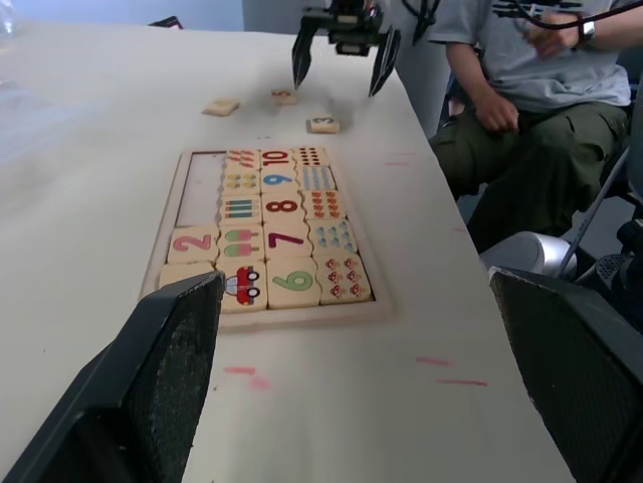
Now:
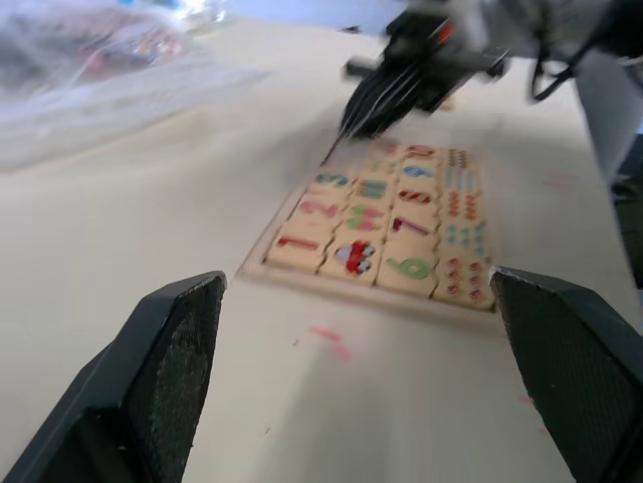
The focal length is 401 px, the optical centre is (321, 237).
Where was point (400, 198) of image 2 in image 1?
[268, 212]
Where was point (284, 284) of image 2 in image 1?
hidden
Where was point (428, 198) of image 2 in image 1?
[294, 205]
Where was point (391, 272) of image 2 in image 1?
[280, 290]
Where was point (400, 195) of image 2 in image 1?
[267, 208]
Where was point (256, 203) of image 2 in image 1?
[126, 254]
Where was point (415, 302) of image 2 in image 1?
[308, 313]
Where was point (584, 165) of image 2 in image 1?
[413, 138]
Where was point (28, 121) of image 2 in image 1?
out of view
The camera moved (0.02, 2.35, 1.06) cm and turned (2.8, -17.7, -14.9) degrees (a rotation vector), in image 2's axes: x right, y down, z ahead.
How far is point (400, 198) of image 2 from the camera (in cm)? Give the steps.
Match in image 1: (268, 212)
Lens distortion: small
With the camera's turn undone = (268, 212) rotated by (-2.8, 17.7, 14.9) degrees = (397, 235)
Parallax in y = 235 - 198 = 37 px
Pixels from centre = 235 - 237 = -2 px
Depth = (focal length * move down - pixels from centre * move ahead) / parallax = (401 * 2.35 - (-2) * 1.06) / 37 = (942.35 - (-2.12)) / 37 = 944.47 / 37 = 25.5 cm
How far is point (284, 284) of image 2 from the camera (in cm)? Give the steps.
Match in image 1: hidden, so can't triangulate
Estimated depth ~ 19.6 cm
